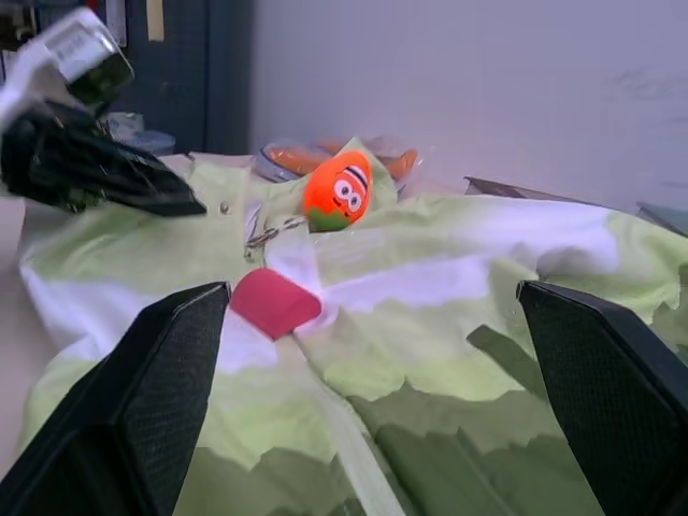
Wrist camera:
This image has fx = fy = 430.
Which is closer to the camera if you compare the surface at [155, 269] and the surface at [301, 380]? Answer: The surface at [301, 380].
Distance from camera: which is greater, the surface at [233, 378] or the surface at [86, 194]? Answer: The surface at [86, 194].
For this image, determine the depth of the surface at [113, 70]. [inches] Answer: 10.0 inches.
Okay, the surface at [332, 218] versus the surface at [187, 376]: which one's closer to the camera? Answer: The surface at [187, 376].
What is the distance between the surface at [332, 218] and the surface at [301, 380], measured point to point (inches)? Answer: 8.0 inches.
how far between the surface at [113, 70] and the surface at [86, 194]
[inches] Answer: 3.2 inches.
